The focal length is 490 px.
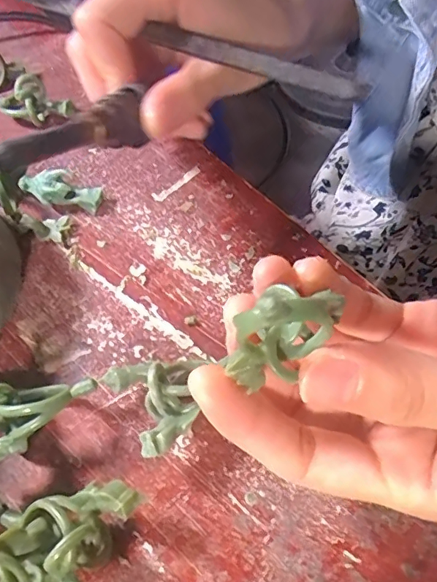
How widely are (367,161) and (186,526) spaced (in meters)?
0.319

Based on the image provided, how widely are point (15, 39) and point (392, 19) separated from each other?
0.235 metres

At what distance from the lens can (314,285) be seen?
13.3cm

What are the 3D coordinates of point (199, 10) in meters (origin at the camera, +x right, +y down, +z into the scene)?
(-0.008, -0.116, 0.201)

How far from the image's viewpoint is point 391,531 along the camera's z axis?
0.158 meters

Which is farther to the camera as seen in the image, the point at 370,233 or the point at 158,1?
the point at 370,233

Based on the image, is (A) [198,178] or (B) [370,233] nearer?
(A) [198,178]

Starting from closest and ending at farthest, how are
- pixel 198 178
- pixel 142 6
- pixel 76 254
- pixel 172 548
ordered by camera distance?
pixel 172 548, pixel 142 6, pixel 76 254, pixel 198 178

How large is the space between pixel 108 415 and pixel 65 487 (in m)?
0.027

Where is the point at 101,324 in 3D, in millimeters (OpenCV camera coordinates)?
(-48, 14, 203)

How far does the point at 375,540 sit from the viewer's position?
0.515 feet

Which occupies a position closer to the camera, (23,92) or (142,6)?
(142,6)

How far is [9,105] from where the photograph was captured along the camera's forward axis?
264 mm

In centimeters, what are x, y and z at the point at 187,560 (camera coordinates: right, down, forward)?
(-1.0, 8.5, 15.7)

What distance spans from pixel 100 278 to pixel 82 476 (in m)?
0.082

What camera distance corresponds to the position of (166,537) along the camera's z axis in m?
0.161

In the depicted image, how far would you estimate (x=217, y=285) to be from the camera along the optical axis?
0.691 ft

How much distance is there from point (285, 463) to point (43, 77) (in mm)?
260

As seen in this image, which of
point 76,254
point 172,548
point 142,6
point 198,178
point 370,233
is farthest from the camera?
point 370,233

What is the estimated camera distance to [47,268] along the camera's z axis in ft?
0.717

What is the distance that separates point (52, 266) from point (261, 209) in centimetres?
9.9

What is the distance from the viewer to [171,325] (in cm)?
20.1

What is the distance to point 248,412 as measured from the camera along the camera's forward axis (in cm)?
13.5
